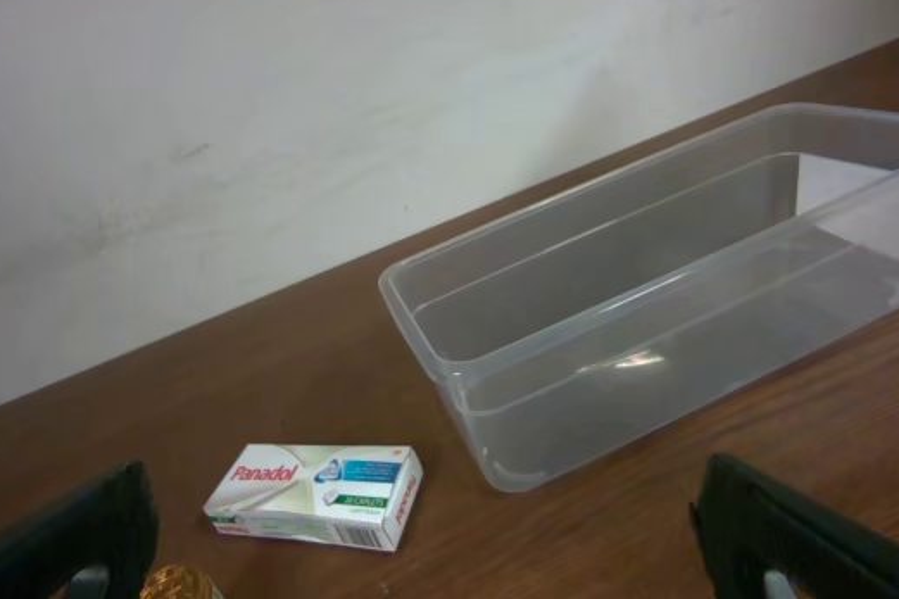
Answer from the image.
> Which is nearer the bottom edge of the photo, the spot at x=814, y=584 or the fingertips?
the spot at x=814, y=584
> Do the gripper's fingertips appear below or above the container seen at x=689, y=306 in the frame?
below
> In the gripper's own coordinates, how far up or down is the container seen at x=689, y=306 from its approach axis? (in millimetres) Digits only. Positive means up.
-55
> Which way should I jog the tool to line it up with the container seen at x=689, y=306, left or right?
right
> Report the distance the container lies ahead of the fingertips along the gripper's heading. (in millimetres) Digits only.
170
